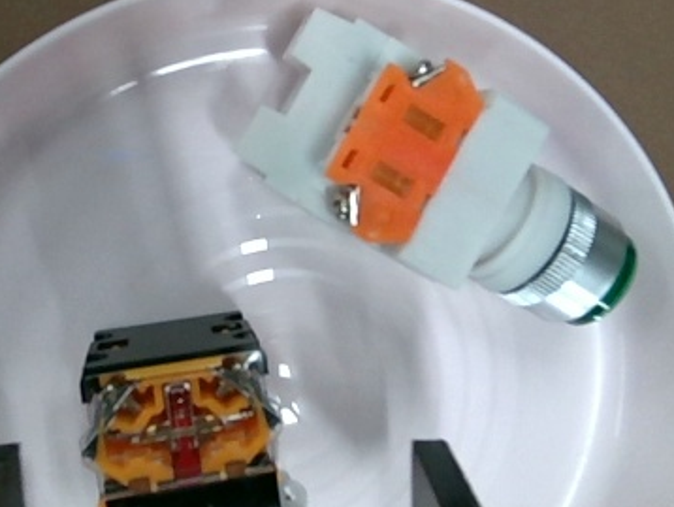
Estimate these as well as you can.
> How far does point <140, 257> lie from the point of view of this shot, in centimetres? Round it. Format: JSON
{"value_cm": 15}
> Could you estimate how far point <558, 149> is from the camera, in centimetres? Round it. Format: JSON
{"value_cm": 16}
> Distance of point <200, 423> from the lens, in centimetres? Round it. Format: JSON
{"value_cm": 13}
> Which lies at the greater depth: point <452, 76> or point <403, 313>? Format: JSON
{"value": "point <403, 313>"}
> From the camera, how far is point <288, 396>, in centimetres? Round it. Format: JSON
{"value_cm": 16}
